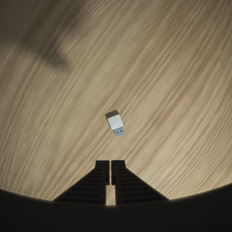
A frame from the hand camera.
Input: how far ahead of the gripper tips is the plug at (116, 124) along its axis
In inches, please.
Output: 3.6
